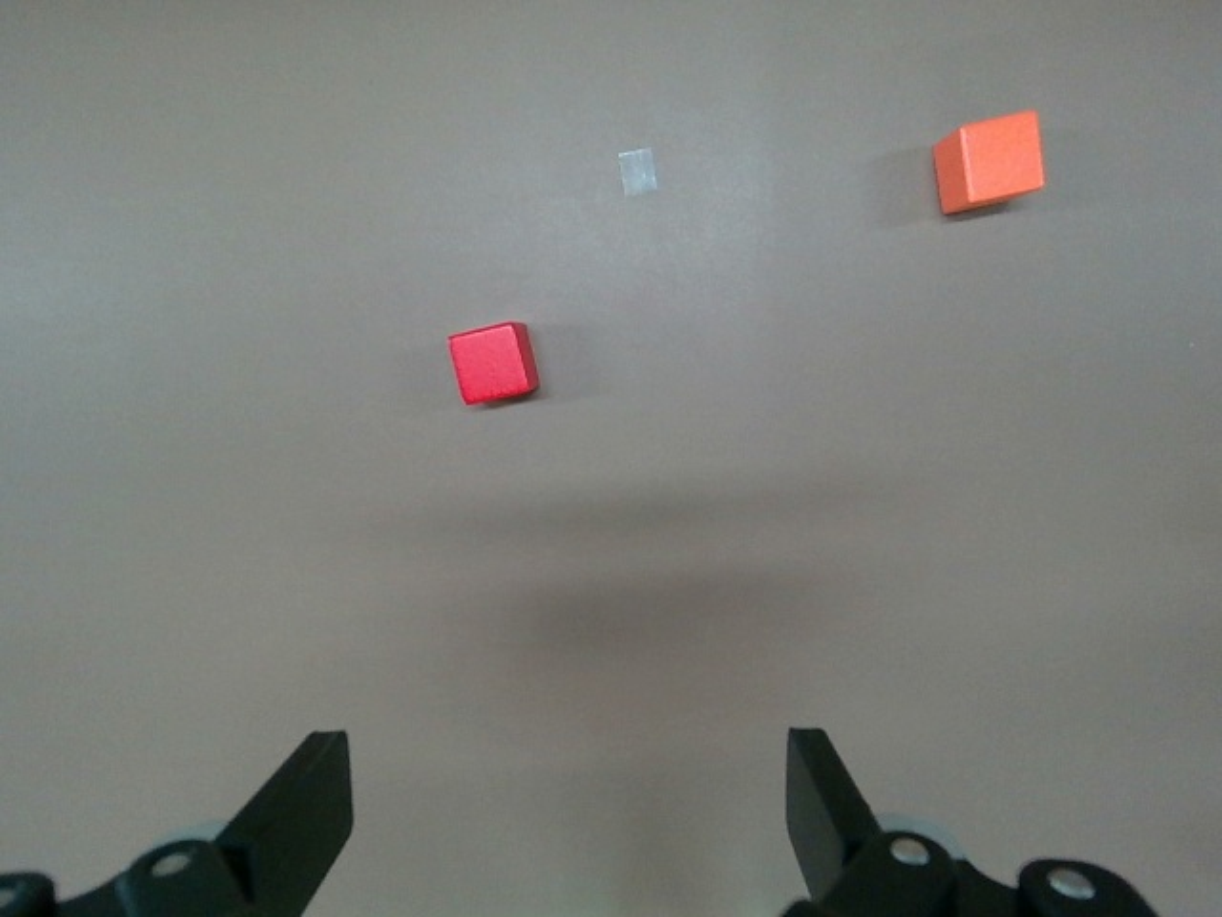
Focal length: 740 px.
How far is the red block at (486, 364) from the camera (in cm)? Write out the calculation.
Actual size ≈ 5.4 cm
Edges: (455, 372), (531, 355)
Size in the image = √((531 - 455)² + (372 - 355)²) = 78 px
Depth = focal length × actual size / size in the image = 740 × 5.4 / 78 = 51.2 cm
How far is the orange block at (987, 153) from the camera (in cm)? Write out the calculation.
Actual size ≈ 5.2 cm
Edges: (979, 121), (999, 201)
Size in the image = √((999 - 979)² + (201 - 121)²) = 82 px
Depth = focal length × actual size / size in the image = 740 × 5.2 / 82 = 46.9 cm
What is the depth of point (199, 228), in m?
0.550
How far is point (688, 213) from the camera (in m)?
0.533
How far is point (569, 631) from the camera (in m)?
0.591
